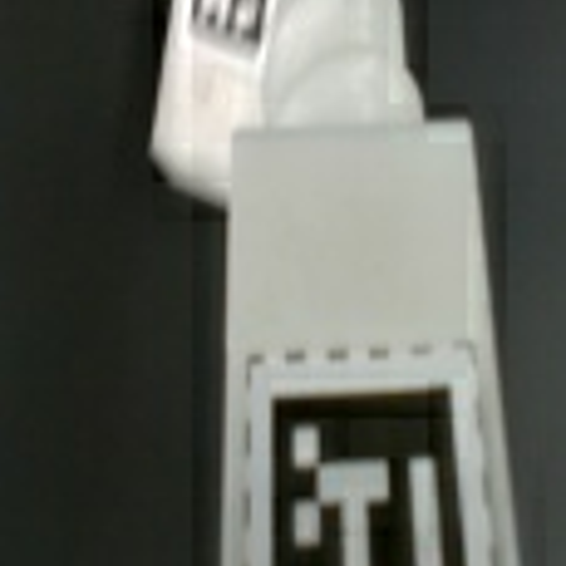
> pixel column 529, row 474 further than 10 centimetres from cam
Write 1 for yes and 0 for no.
1
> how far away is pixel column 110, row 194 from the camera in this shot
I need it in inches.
9.6 inches
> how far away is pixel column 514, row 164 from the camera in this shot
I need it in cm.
24.1 centimetres
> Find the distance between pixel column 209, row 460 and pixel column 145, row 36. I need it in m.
0.077 metres
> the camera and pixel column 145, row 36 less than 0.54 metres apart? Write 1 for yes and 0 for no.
1
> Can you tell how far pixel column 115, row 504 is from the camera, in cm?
23.9 centimetres
